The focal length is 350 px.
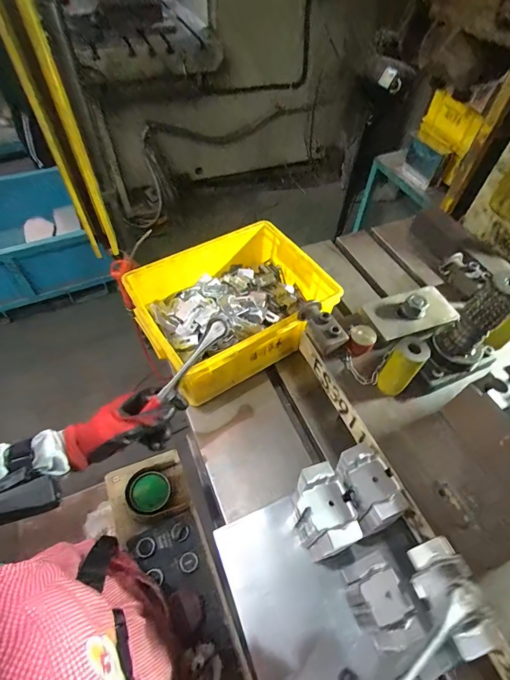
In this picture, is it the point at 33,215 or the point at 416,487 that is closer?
the point at 416,487

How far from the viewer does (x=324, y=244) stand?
0.895 meters

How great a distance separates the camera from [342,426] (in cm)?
63.2

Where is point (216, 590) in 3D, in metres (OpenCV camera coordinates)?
(-0.066, 0.426, 0.598)

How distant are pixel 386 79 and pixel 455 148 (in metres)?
0.431

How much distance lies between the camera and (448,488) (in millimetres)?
454

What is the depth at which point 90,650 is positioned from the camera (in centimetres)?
25.1

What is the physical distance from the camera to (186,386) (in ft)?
2.049

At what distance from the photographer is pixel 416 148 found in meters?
1.339

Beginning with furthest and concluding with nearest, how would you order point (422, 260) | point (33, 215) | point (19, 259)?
1. point (33, 215)
2. point (19, 259)
3. point (422, 260)

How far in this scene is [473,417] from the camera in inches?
18.26

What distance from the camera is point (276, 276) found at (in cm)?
77.5

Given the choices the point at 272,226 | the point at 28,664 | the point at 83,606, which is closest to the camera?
the point at 28,664

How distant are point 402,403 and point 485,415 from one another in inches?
4.00

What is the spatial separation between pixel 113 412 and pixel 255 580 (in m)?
0.317

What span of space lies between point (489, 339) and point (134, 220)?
8.489ft

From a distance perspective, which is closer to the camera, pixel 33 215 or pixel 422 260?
pixel 422 260

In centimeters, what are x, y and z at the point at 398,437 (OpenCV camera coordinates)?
(19.6, 13.4, 48.1)

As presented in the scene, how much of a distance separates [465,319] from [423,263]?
0.524m

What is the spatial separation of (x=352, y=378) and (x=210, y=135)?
2.539 meters

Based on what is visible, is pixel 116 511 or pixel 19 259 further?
pixel 19 259

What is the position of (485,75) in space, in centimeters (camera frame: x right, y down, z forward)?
(19.1, -21.9, 29.1)

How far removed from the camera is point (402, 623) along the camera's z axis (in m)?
0.404
